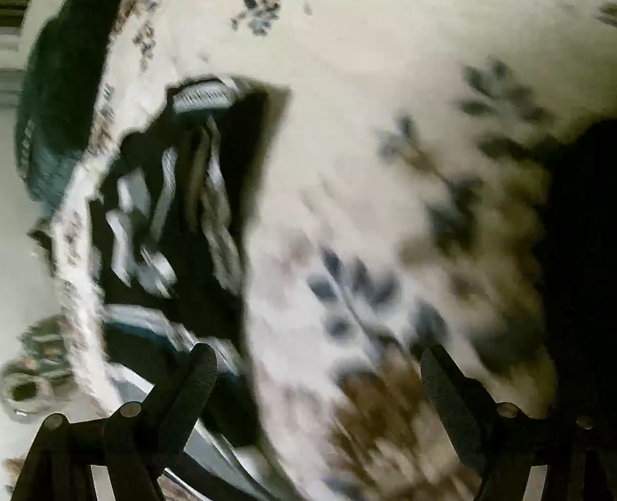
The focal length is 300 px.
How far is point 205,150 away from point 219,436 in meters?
0.272

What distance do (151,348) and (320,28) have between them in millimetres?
368

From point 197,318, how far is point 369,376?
16.5 centimetres

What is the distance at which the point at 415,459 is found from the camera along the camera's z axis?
0.470ft

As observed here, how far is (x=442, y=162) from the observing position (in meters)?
0.139

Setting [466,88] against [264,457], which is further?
[264,457]

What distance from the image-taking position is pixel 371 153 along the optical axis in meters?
0.160

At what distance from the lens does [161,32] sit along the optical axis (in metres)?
0.310

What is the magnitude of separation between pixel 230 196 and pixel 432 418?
0.209 metres

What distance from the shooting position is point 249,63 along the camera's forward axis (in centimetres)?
20.9

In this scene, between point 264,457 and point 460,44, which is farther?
point 264,457

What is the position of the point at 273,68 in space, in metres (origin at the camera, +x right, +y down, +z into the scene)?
(-0.028, -0.138, 0.195)

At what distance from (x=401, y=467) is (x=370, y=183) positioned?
0.180 meters

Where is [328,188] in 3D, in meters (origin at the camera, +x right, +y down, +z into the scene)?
(0.012, -0.037, 0.176)

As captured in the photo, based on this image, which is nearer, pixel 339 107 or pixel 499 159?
pixel 499 159

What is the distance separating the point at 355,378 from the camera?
0.552 ft

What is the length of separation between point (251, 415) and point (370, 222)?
186mm

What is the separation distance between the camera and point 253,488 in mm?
223

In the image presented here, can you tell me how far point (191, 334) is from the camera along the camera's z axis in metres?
0.263

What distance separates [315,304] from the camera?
0.185 metres

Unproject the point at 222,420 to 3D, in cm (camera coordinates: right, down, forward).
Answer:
(-8.2, 15.8, 24.1)
